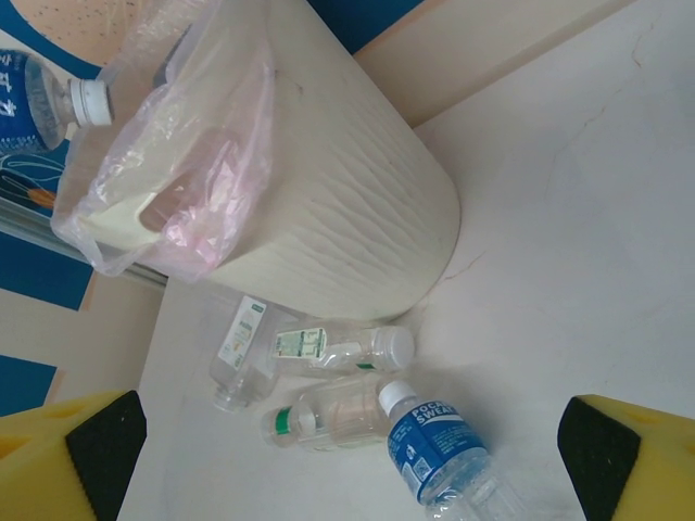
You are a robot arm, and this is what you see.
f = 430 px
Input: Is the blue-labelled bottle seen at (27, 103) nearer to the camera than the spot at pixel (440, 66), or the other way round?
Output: the blue-labelled bottle seen at (27, 103)
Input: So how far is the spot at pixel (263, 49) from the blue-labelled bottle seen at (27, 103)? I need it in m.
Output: ~0.153 meters
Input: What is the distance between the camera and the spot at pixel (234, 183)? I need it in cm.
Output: ~25.6 centimeters
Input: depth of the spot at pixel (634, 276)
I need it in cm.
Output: ~31.1 centimeters
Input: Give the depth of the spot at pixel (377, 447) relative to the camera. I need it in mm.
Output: ~397 millimeters
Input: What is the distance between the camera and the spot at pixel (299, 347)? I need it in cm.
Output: ~43.9 centimeters
